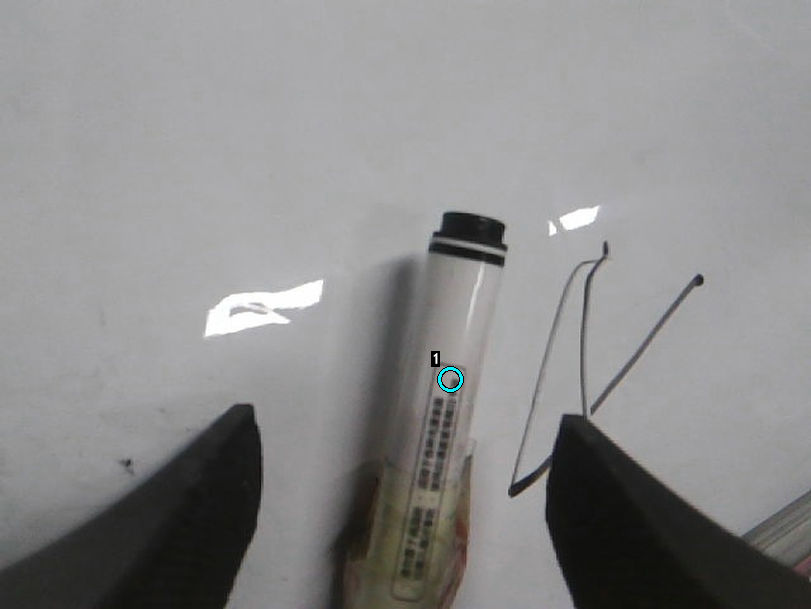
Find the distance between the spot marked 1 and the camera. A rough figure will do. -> 4 inches
